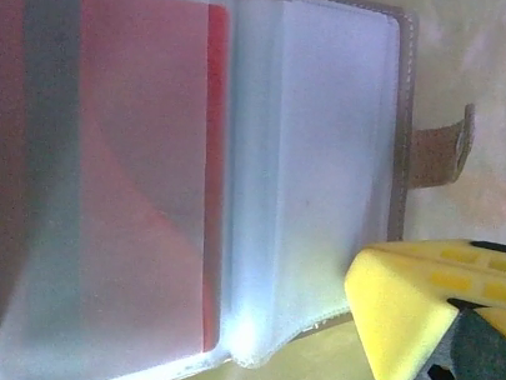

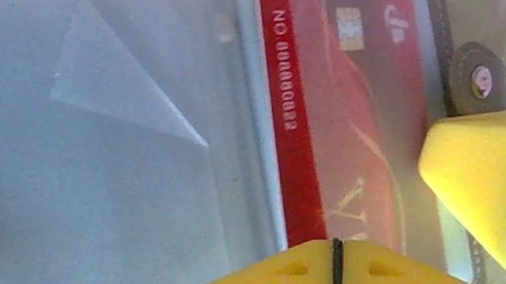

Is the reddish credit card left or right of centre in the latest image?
right
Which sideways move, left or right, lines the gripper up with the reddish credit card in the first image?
left
